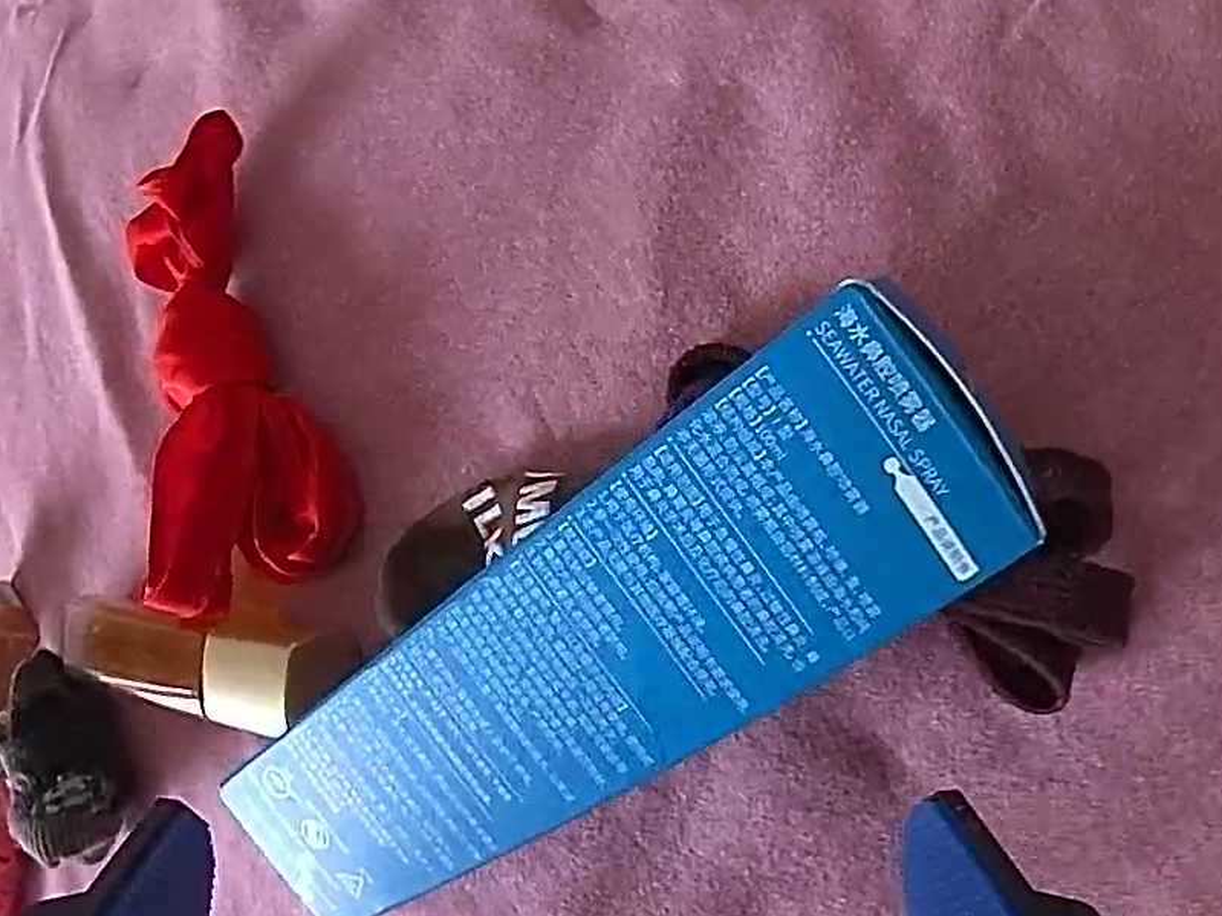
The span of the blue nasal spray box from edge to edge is 1.7 inches.
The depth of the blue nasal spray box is 5.0 inches.
